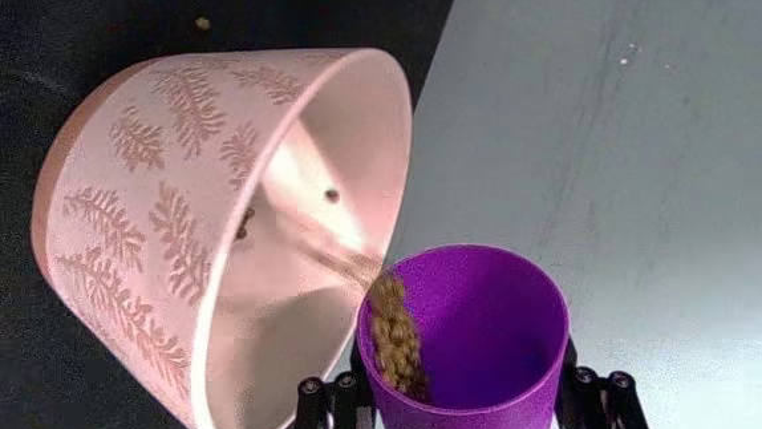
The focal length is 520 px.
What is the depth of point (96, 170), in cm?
13.9
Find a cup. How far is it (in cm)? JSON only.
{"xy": [485, 339], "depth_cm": 16.4}
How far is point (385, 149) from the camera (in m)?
0.225
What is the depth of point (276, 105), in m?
0.129
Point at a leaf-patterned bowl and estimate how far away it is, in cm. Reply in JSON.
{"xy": [161, 229], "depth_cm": 12.2}
